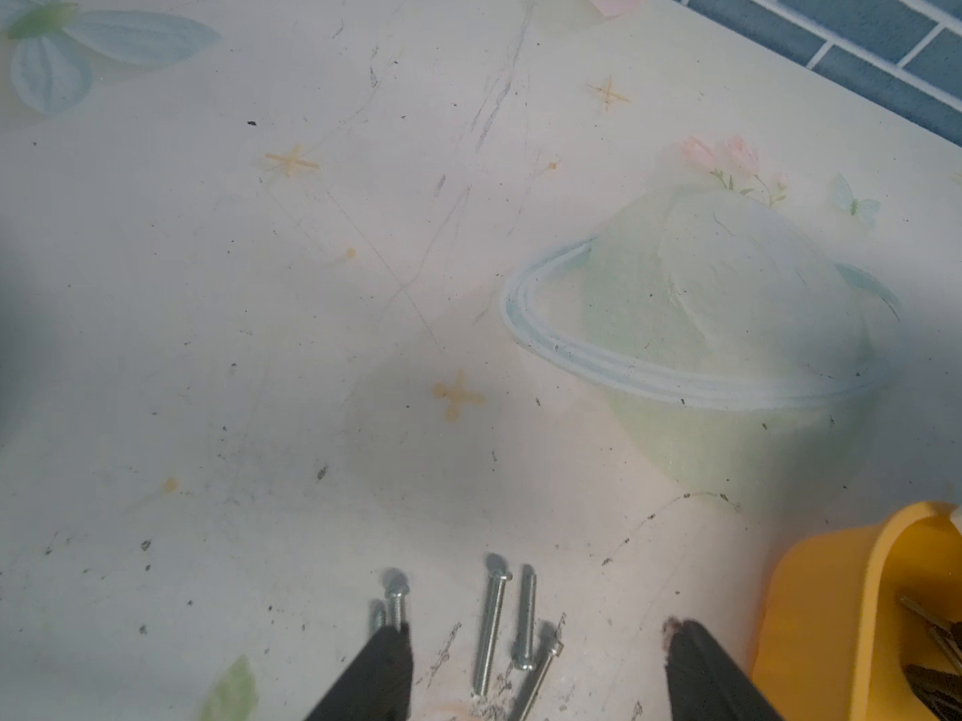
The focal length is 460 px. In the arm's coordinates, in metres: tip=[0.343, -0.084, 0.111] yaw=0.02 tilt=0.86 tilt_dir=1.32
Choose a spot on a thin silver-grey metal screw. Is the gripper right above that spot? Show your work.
Thin silver-grey metal screw: pixel (501, 575)
Spot straight below the gripper: (465, 591)
Offset right in the image ≈ 0.013 m
Offset up in the image ≈ 0.006 m
Image right, in the arm's axes = (cos(yaw), sin(yaw)) = (cos(0.02), sin(0.02)) = (1.000, 0.020)
Image up, in the arm's axes = (-sin(yaw), cos(yaw)) = (-0.020, 1.000)
Move = offset right * image right + offset up * image up = 0.013 * (1.000, 0.020) + 0.006 * (-0.020, 1.000) = (0.013, 0.006) m
New position = tip + move = (0.343, -0.084) + (0.013, 0.006) = (0.356, -0.078) m
Length of the move = sqrt(0.013^2 + 0.006^2) = 0.014 m
Lined up (within 0.02 m)? 0.014 < 0.02, so yes
